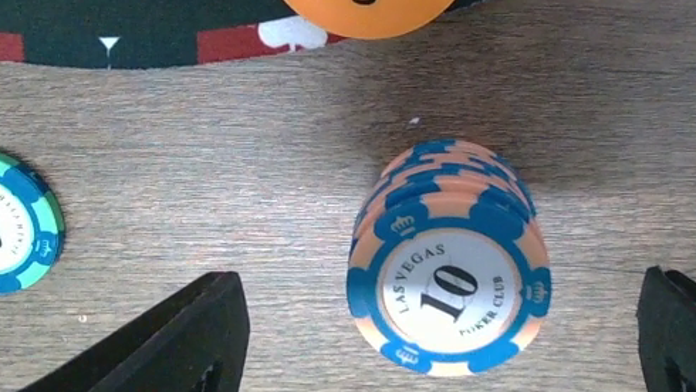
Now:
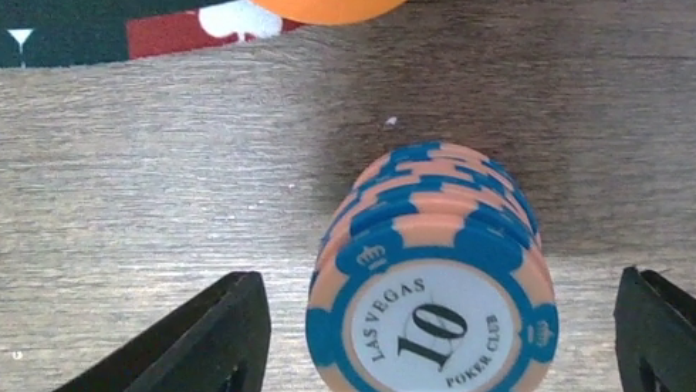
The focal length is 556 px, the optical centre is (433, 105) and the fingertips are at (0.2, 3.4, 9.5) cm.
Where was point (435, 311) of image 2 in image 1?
[452, 272]
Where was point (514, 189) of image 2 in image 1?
[517, 179]
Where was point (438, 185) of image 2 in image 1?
[456, 170]
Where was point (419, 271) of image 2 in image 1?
[440, 238]
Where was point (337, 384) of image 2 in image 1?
[370, 333]
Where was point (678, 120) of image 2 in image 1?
[656, 125]
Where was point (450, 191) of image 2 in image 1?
[466, 175]
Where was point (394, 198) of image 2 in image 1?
[420, 179]
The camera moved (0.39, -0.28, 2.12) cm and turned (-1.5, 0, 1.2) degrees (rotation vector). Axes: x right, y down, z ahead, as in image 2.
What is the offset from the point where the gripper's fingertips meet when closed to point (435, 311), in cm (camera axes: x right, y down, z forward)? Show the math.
Same point in image 1: (452, 272)
Lens distortion: small
Corrected for the turn = (452, 272) rotated by (1.5, 0, -1.2) degrees = (455, 256)
Shift in y = 256 - 311 = -55 px
Pixels from centre = 256 - 105 = 151 px
Depth = (focal length * move down - pixels from centre * move ahead) / shift = (556 * (-0.28) - 151 * 2.12) / (-55) = (-155.68 - 320.12) / (-55) = -475.8 / (-55) = 8.7 cm
Right of the camera = (x - centre x) * depth / focal length = (435 - 433) * 8.7 / 556 = 0.0 cm
Down from the camera = (y - centre y) * depth / focal length = (311 - 105) * 8.7 / 556 = 3.2 cm
Offset = (right, down, depth) - fingertips = (0.0, 3.2, 8.7) - (0.2, 3.4, 9.5) = (-0.2, -0.2, -0.8) cm
Would the fingertips close on that exact spot? yes
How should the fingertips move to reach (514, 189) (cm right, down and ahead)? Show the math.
Same point in image 1: (517, 179)
Lens distortion: small
Corrected for the turn = (517, 179) rotated by (1.5, 0, -1.2) degrees = (518, 162)
Shift in y = 162 - 189 = -27 px
Pixels from centre = 162 - 105 = 57 px
Depth = (focal length * move down - pixels from centre * move ahead) / shift = (556 * (-0.28) - 57 * 2.12) / (-27) = (-155.68 - 120.84) / (-27) = -276.52 / (-27) = 10.2 cm
Right of the camera = (x - centre x) * depth / focal length = (514 - 433) * 10.2 / 556 = 1.5 cm
Down from the camera = (y - centre y) * depth / focal length = (189 - 105) * 10.2 / 556 = 1.5 cm
Offset = (right, down, depth) - fingertips = (1.5, 1.5, 10.2) - (0.2, 3.4, 9.5) = (1.3, -1.9, 0.7) cm
Would the fingertips close on that exact spot? no
